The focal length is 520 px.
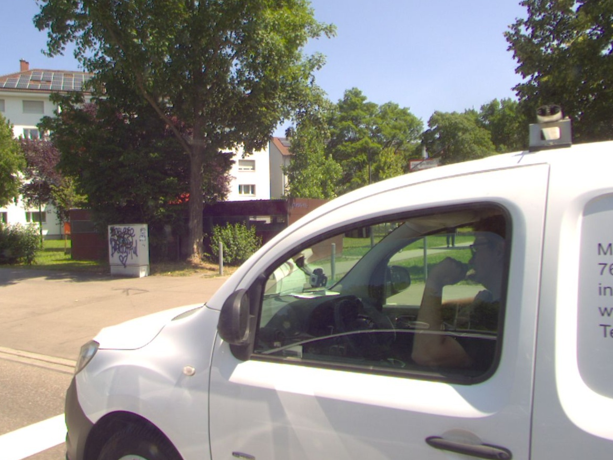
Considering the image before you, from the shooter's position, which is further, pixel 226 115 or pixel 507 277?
pixel 226 115

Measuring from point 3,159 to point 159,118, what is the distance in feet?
52.5

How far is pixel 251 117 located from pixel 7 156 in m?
18.9

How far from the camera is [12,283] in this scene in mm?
12318

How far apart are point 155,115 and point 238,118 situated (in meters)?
2.58

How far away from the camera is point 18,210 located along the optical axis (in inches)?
1887

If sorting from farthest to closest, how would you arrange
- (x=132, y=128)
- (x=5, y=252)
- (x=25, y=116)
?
(x=25, y=116)
(x=5, y=252)
(x=132, y=128)

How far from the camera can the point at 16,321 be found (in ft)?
25.5

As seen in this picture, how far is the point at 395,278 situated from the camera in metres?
3.39

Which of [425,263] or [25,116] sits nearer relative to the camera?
[425,263]

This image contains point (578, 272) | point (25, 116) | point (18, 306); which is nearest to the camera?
point (578, 272)

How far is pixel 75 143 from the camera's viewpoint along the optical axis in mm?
15302

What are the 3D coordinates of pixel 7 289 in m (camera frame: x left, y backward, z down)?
(6.90, -11.18, 1.32)

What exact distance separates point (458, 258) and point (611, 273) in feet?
1.35

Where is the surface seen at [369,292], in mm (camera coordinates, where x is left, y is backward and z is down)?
(-391, -3363, 380)

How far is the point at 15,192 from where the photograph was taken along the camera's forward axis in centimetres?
2842

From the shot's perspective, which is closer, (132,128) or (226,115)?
(132,128)

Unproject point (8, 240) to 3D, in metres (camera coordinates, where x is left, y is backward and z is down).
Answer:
(11.28, -18.40, 0.38)

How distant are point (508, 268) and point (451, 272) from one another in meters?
0.20

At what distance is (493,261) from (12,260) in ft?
67.5

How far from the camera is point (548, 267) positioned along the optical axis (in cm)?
157

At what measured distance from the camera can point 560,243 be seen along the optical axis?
1.59 metres

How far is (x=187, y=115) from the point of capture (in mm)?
15152
